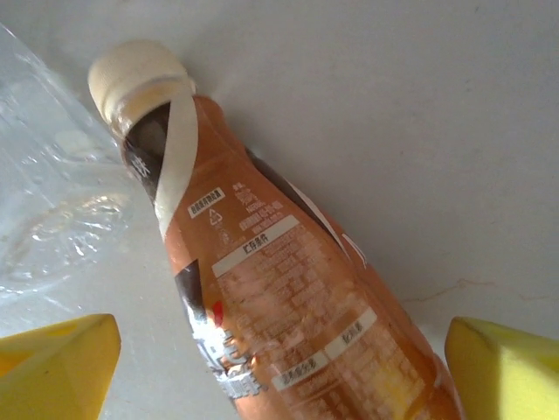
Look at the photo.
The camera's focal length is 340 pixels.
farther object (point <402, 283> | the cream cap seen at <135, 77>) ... point <402, 283>
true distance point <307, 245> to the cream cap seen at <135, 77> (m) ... 0.077
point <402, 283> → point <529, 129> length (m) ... 0.067
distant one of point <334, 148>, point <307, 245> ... point <334, 148>
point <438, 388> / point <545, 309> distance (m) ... 0.072
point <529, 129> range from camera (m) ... 0.111
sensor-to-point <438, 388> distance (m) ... 0.076
